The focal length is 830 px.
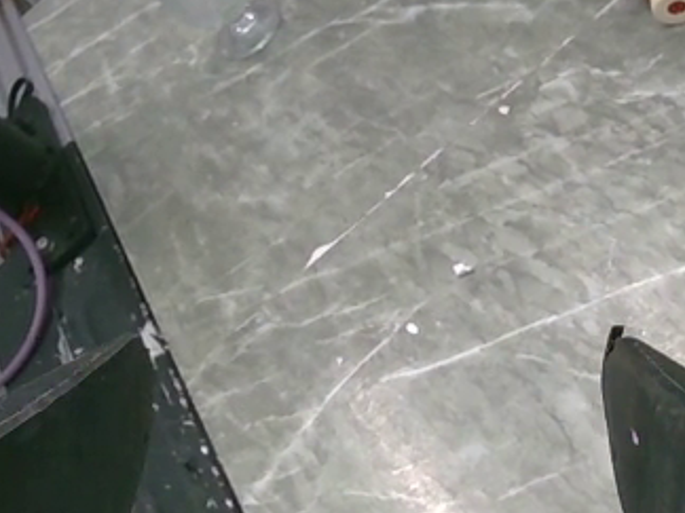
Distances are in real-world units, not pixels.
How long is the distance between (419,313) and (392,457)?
7.9cm

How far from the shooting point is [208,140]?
611mm

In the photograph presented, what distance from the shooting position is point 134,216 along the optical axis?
0.615 m

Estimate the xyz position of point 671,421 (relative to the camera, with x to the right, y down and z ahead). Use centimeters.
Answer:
(4.4, 2.2, 10.9)

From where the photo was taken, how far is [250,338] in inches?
19.90

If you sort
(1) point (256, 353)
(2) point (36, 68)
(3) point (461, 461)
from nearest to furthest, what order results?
1. (3) point (461, 461)
2. (1) point (256, 353)
3. (2) point (36, 68)

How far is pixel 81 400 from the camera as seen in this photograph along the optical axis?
4.77 inches

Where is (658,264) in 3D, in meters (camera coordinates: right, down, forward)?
(0.154, 0.004, 0.395)

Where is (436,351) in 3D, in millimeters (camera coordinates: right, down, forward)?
(50, 50, 436)

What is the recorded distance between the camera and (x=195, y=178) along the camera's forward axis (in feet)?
1.965

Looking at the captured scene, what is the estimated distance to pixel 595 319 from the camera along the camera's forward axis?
0.399m

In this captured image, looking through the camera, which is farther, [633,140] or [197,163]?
[197,163]

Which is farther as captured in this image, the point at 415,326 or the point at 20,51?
the point at 20,51

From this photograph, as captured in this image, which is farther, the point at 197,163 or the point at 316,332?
the point at 197,163

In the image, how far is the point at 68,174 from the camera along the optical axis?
669 mm

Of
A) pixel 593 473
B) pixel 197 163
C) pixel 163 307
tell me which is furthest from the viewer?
pixel 197 163

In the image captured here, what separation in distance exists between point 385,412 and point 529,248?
115 millimetres

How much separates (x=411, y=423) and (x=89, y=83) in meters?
0.458

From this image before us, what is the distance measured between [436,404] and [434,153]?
157 millimetres

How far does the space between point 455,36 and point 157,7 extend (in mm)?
314

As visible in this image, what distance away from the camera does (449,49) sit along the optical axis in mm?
531

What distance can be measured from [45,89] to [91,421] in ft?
2.286

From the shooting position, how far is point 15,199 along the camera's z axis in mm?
654
